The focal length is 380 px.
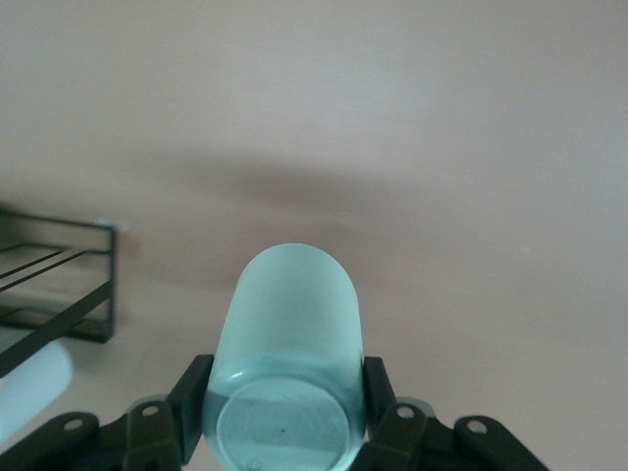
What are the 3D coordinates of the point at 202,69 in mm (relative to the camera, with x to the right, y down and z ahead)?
(-106, -156, 350)

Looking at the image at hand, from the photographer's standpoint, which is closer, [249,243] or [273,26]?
[273,26]

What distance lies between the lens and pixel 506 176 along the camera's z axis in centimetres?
37.8

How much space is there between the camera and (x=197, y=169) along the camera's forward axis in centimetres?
37.4

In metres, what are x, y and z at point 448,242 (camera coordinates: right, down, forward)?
(0.138, 0.006, 0.396)

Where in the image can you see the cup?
[290,335]

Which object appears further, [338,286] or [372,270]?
[372,270]

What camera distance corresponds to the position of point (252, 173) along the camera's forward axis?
1.233 feet

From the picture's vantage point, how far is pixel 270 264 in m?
0.194

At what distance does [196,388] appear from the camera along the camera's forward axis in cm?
13.2

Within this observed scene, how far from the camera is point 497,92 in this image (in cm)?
35.7

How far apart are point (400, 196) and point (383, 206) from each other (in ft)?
0.066

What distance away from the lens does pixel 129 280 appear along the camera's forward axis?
1.324 feet

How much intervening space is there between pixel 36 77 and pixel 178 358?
12.41 inches

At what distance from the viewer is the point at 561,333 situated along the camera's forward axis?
0.424 metres

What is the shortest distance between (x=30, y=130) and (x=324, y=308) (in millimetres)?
371

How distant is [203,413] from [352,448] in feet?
0.171
